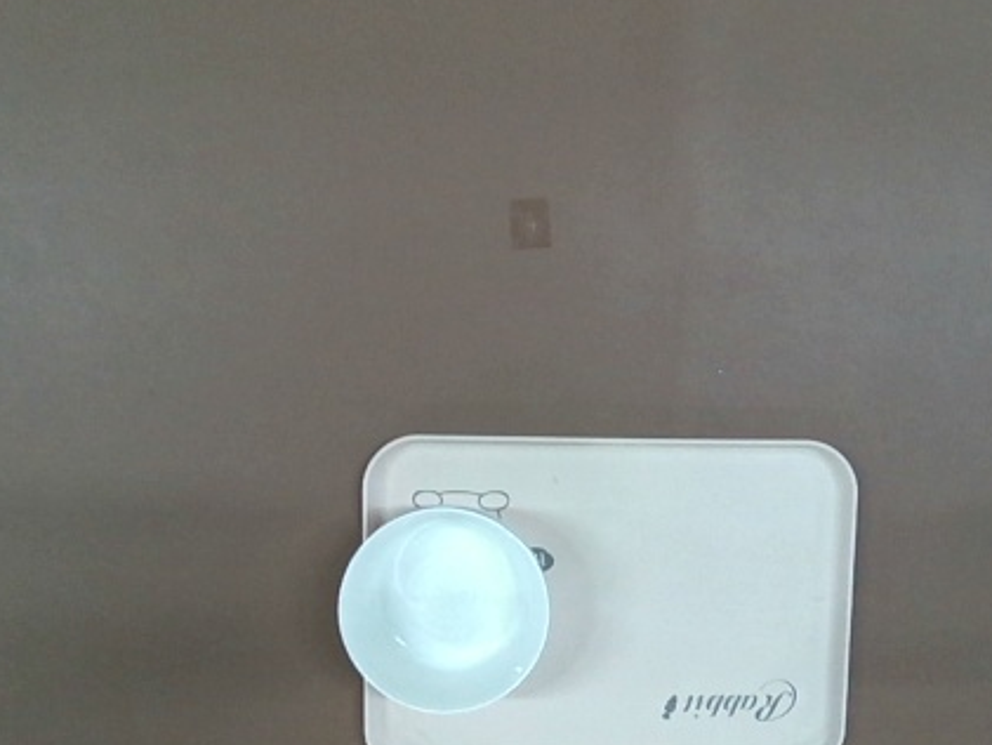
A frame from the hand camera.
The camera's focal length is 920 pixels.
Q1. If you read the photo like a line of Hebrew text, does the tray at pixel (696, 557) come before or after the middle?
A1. before

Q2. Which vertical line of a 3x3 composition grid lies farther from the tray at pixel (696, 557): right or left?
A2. left

